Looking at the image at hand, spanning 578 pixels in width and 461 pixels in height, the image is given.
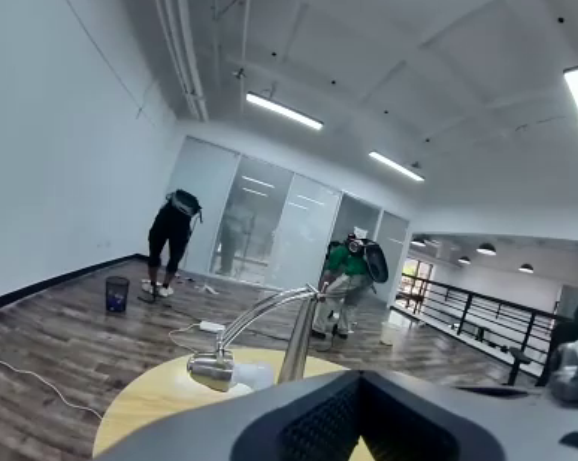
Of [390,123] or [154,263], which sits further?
[390,123]

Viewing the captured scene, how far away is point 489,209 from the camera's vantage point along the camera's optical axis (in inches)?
125.11

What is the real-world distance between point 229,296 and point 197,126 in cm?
343.9

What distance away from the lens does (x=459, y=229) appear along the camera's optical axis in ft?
12.452

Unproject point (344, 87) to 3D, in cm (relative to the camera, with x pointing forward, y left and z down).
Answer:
(373.3, -85.9, -265.5)

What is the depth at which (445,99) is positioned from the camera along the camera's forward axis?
111.83 inches

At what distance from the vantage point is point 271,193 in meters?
4.765

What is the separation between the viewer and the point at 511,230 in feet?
8.636

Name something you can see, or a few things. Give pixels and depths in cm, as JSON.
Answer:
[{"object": "lamp", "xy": [300, 339], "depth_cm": 31.2}]

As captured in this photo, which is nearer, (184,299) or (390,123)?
(184,299)

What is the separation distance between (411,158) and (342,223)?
2288 millimetres

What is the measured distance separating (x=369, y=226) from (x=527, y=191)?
11.382ft

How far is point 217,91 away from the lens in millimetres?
4627

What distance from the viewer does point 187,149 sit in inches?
178.42

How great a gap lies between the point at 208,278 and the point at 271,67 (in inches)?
152.70

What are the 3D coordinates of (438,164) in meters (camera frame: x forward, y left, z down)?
(4.533, -3.468, -1.714)

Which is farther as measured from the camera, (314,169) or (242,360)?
(314,169)

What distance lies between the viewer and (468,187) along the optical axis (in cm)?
376.1
